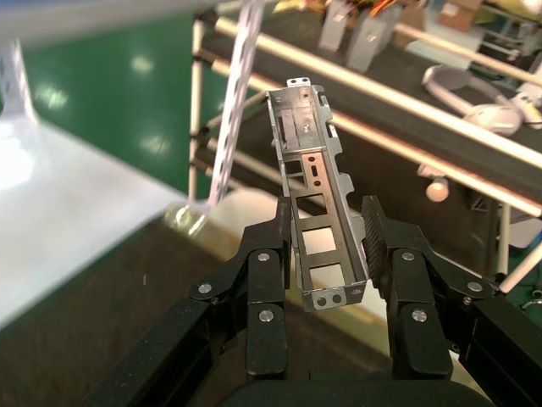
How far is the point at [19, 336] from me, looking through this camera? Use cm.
35.6cm
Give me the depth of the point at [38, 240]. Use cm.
54.1cm
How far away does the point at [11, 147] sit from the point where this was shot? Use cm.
64.8cm
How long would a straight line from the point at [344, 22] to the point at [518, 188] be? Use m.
0.726m
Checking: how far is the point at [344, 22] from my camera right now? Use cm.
115.7cm
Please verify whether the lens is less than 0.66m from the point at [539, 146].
nope
